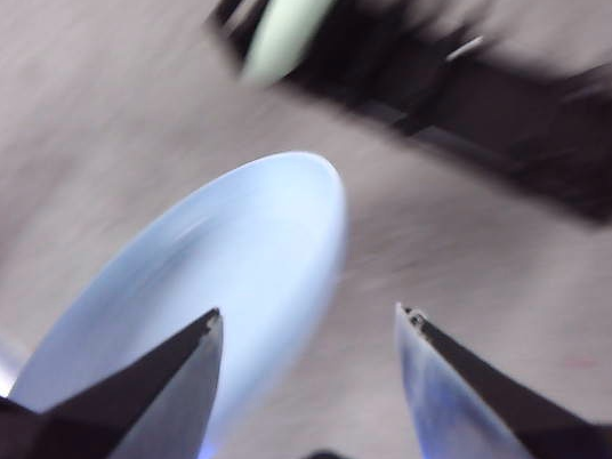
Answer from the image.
Query: Turn this picture through a half turn: is the rack at column 492, row 99 then on the right or left of it?
(A) right
(B) left
Result: (B)
Query: Suppose the rack at column 492, row 99 and a cup placed at the exact middle of the image trade positions. Which way does the rack at column 492, row 99 travel, right or left?
(A) right
(B) left
Result: (B)
